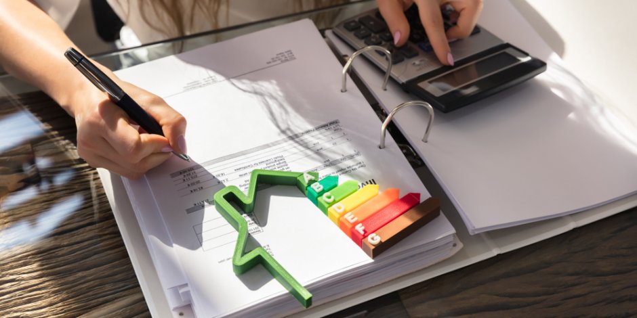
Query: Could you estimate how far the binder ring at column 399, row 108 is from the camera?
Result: 68.8 cm
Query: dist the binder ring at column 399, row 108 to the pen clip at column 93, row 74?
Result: 24.0 cm
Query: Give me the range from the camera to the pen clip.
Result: 65.4 cm
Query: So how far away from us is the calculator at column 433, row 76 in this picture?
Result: 75.6 cm
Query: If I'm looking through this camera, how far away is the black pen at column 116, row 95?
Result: 65.4 cm
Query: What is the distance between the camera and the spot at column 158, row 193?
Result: 66.5 cm
